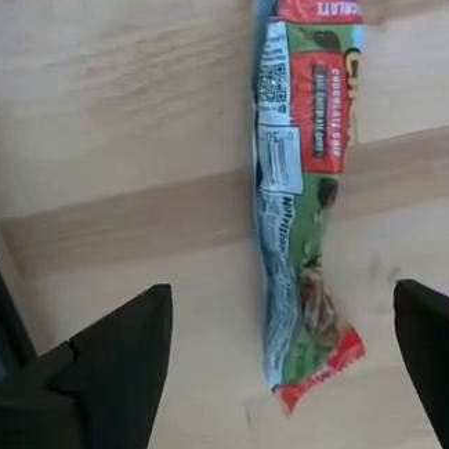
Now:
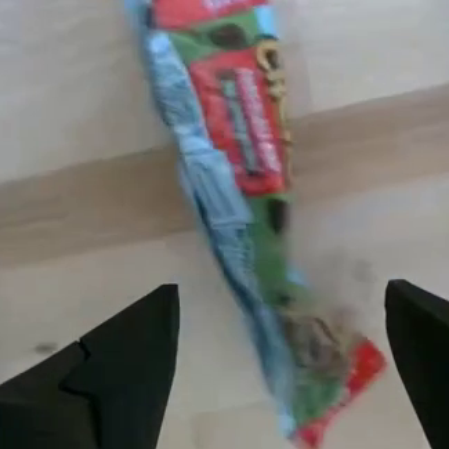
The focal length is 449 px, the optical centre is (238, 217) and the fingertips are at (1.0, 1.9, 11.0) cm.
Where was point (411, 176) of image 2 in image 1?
[440, 196]
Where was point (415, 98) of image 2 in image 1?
[446, 132]
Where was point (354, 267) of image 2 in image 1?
[388, 273]
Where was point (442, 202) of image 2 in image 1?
out of view
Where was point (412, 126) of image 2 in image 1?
[444, 155]
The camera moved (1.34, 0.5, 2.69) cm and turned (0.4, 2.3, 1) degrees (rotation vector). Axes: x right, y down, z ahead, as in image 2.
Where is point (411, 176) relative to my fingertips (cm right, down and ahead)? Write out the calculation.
Same point in image 1: (440, 196)
Lens distortion: small, but the parallax is too slight for a reliable depth
Estimated depth ~ 13.6 cm
Right of the camera = (x - centre x) * depth / focal length = (411 - 238) * 13.6 / 449 = 5.2 cm
Down from the camera = (y - centre y) * depth / focal length = (176 - 217) * 13.6 / 449 = -1.2 cm
Offset = (right, down, depth) - fingertips = (5.2, -1.2, 13.6) - (1.0, 1.9, 11.0) = (4.2, -3.1, 2.6) cm
Between the fingers? no
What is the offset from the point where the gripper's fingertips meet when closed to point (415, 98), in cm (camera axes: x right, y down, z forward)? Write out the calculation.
Same point in image 1: (446, 132)
Lens distortion: small
Corrected for the turn = (446, 132) rotated by (-0.4, -2.3, -1) degrees = (423, 133)
Parallax in y = 133 - 98 = 35 px
Pixels from centre = 133 - 217 = -84 px
Depth = (focal length * move down - pixels from centre * move ahead) / parallax = (449 * 0.5 - (-84) * 2.69) / 35 = (224.5 - (-225.96)) / 35 = 450.46 / 35 = 12.9 cm
Right of the camera = (x - centre x) * depth / focal length = (415 - 238) * 12.9 / 449 = 5.1 cm
Down from the camera = (y - centre y) * depth / focal length = (98 - 217) * 12.9 / 449 = -3.4 cm
Offset = (right, down, depth) - fingertips = (5.1, -3.4, 12.9) - (1.0, 1.9, 11.0) = (4.1, -5.3, 1.9) cm
Between the fingers? no
